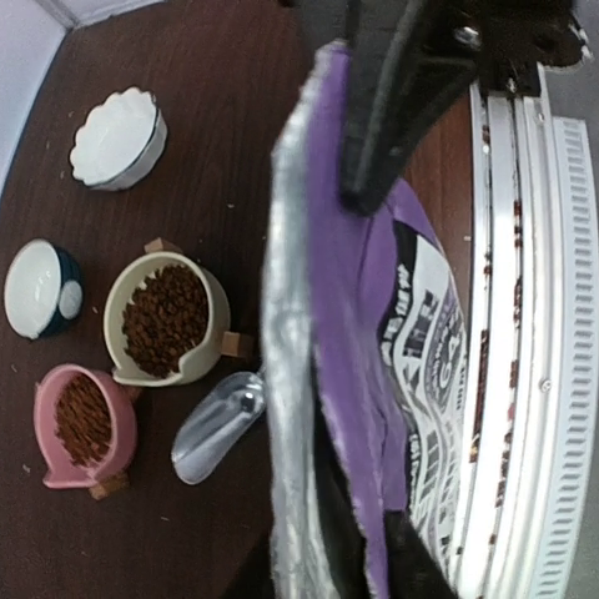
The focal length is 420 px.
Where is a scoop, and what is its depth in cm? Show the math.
Location: (232, 406)
Opposite edges: (197, 407), (236, 440)
Apparent size = √((236 - 197)² + (440 - 407)²) = 51 px
True size ≈ 4.6 cm
Depth = focal length × true size / apparent size = 420 × 4.6 / 51 = 37.9 cm
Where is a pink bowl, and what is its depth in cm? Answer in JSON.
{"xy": [64, 474], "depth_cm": 36.3}
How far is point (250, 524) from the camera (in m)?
0.374
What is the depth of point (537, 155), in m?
0.374
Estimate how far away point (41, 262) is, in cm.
41.9
